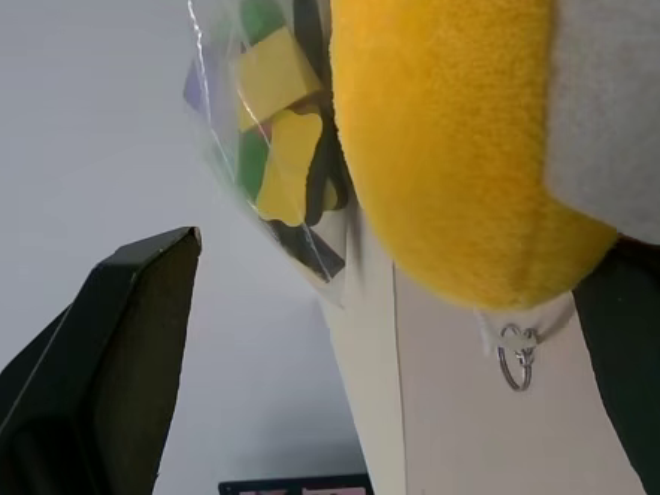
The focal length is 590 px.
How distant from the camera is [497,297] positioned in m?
0.083

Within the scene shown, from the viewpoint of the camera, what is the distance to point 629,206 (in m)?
0.066

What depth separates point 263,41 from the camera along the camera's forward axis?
12.23 inches

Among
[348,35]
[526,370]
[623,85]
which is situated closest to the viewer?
[623,85]

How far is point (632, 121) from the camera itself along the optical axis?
6.0cm

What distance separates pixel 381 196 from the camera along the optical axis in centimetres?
8.6

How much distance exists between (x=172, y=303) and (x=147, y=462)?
0.022 m

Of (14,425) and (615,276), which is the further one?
(615,276)

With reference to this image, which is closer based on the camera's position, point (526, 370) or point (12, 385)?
point (12, 385)

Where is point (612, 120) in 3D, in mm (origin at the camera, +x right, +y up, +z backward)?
(30, 14, -61)

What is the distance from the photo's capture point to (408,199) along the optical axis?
0.268 feet

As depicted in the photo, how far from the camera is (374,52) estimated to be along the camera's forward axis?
7.7 centimetres

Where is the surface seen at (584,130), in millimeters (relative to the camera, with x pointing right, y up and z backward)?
(28, 13, -63)

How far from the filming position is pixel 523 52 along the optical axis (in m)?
0.064

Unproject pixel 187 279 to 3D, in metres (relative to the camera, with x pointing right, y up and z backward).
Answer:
(-0.024, -0.005, -0.099)

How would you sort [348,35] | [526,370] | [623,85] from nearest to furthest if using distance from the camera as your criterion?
[623,85]
[348,35]
[526,370]

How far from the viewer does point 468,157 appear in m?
0.072

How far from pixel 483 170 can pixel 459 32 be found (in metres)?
0.017

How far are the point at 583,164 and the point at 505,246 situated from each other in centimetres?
1.5

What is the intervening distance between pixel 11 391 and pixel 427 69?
0.197 ft

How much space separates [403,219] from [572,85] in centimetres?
3.0
